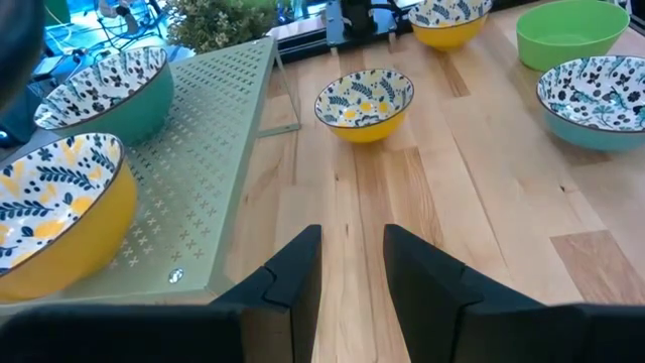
> Pick the patterned bowl at column 592, row 89 as your reference: is the mini bowl at column 364, row 101 to the left or to the right in the frame?
left
> In which vertical direction, as seen in the image, should the gripper move to get closer to the mini bowl at column 364, row 101?
up
> Hey, if I want the gripper to keep clear of the patterned bowl at column 592, row 89, should it head down or up in the picture?
down
> Does moving the gripper forward 700 millimetres result in the fingertips stopping short of the mini bowl at column 364, row 101?
no
